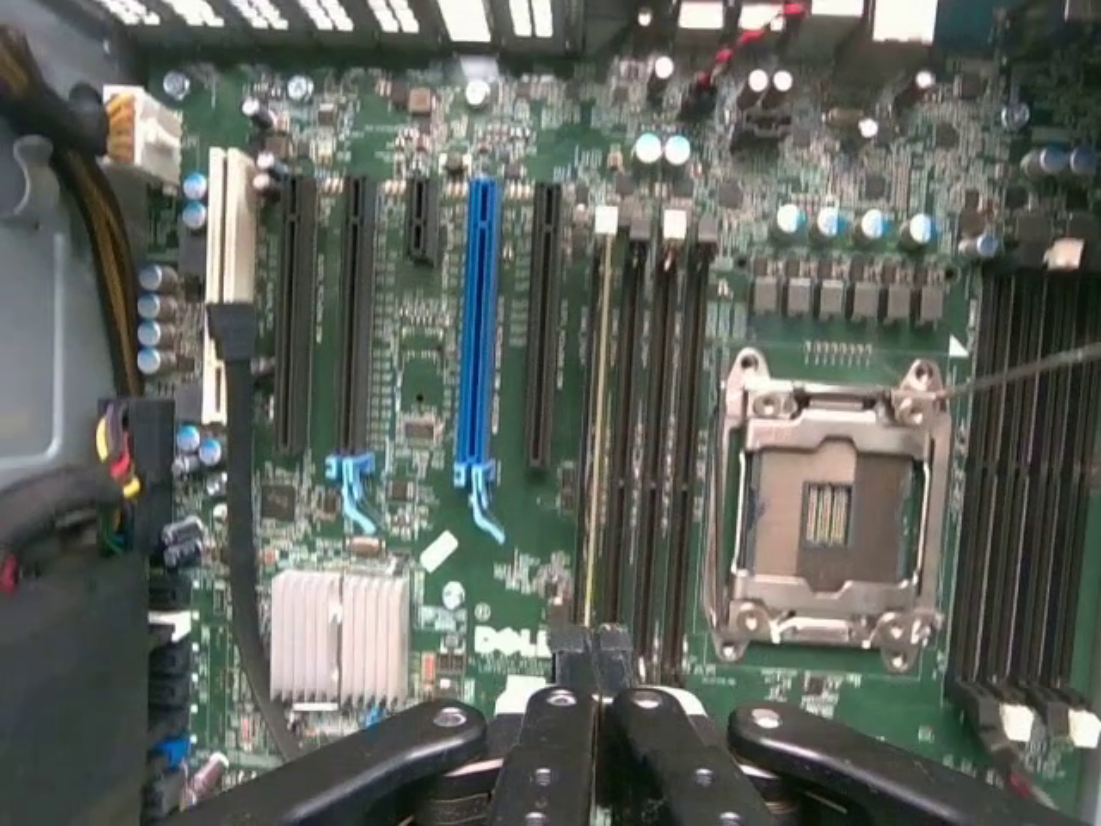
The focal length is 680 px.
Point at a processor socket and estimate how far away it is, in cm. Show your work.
Location: (828, 489)
Endpoints: (818, 644), (837, 386)
Apparent size = √((837 - 818)² + (644 - 386)²) = 259 px
Real size ≈ 8.4 cm
Depth = focal length × real size / apparent size = 680 × 8.4 / 259 = 22.1 cm
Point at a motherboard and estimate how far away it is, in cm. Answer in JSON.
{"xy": [628, 331], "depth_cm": 21.9}
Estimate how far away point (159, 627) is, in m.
0.223
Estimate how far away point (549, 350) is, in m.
0.218
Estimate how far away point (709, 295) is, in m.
0.219
